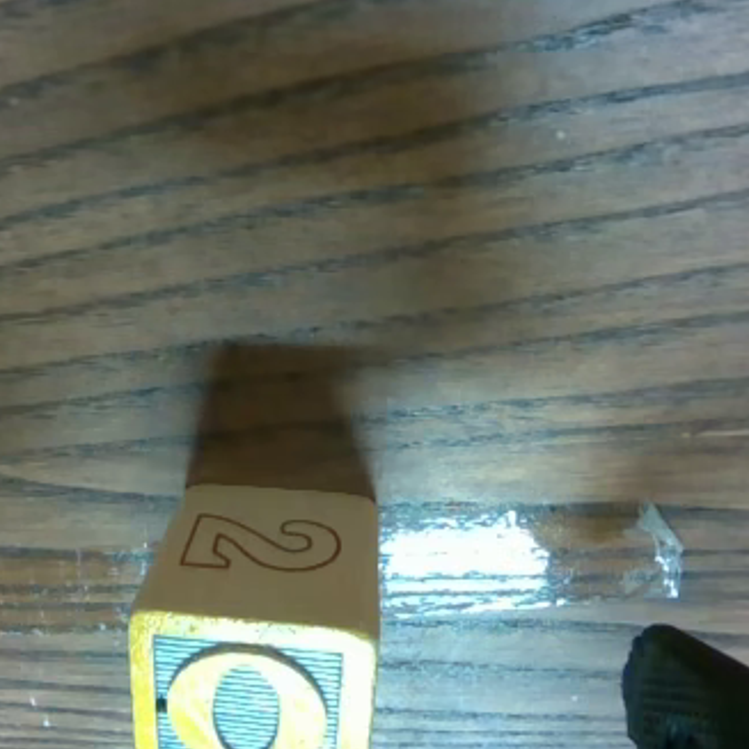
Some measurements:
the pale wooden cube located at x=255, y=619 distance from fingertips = 1.1 centimetres
